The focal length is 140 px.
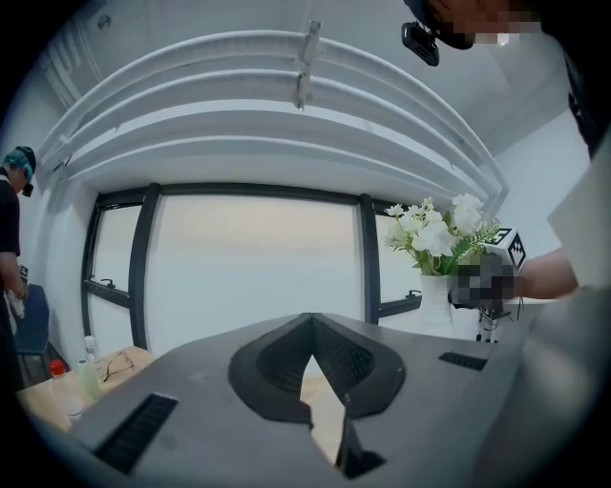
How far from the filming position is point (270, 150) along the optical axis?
664 mm

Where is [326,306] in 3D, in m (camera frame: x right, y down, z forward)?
(0.123, 0.416, 0.899)

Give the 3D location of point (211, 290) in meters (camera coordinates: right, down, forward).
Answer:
(-0.589, 0.289, 0.770)

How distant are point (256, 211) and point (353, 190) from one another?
0.700 meters

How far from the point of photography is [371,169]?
2.526 ft

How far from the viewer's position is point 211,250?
32.19 inches

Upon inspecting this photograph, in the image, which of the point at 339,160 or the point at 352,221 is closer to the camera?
the point at 339,160

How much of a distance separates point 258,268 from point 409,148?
50.44 inches

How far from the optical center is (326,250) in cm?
97.6

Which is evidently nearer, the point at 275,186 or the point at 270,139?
the point at 270,139

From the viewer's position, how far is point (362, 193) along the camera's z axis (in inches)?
39.65

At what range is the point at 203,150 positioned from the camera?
59.7 cm

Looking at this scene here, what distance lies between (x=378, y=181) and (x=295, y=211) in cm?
59.8

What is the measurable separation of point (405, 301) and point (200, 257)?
4.921 feet

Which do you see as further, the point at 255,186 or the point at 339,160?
the point at 255,186

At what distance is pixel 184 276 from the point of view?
74.5cm

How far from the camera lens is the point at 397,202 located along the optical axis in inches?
43.29
